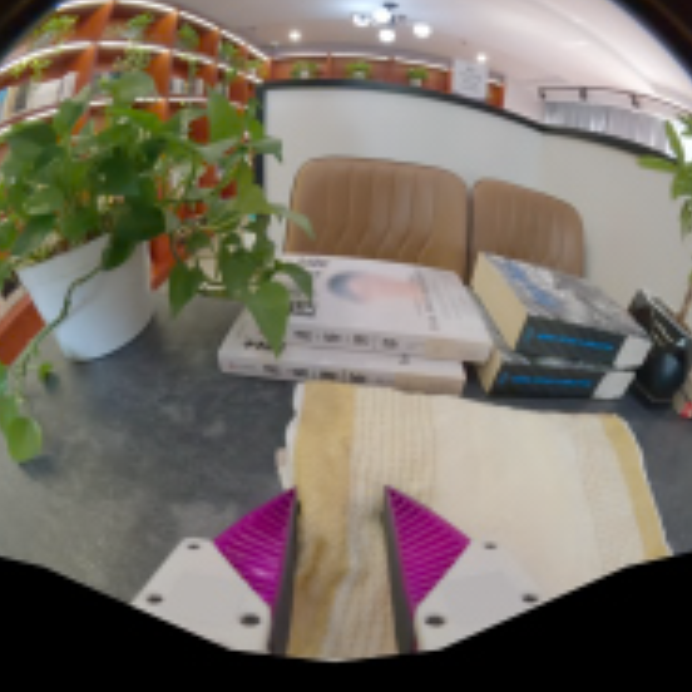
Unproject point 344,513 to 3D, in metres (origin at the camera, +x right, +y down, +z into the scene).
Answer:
(-0.001, 0.094, 0.170)

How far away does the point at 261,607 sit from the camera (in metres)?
0.06

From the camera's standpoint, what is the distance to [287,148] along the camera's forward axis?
1.08m

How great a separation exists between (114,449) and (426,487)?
0.764ft

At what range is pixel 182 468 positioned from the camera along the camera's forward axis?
20.0 cm

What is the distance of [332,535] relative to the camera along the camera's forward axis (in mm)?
158

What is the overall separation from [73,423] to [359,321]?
0.908ft

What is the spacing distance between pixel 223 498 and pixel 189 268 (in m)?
0.20

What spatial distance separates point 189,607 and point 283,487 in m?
0.14

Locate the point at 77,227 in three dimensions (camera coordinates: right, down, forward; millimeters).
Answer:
(-213, -99, 181)

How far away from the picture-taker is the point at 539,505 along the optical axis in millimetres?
174

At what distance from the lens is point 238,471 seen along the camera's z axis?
8.03 inches

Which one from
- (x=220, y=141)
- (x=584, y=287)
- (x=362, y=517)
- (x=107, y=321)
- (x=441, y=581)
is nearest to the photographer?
(x=441, y=581)

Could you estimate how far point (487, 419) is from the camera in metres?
0.24

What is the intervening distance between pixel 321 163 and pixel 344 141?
1.748 feet

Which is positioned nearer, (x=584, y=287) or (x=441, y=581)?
(x=441, y=581)

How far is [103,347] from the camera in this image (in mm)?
283

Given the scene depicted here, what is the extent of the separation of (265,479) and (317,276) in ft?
0.68

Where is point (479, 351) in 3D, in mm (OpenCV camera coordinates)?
(115, 4, 268)

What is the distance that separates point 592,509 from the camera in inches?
6.47

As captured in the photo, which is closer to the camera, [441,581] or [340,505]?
[441,581]

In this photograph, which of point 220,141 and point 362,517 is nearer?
point 362,517

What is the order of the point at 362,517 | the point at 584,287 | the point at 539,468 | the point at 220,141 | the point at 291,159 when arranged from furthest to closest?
the point at 291,159 → the point at 584,287 → the point at 220,141 → the point at 539,468 → the point at 362,517
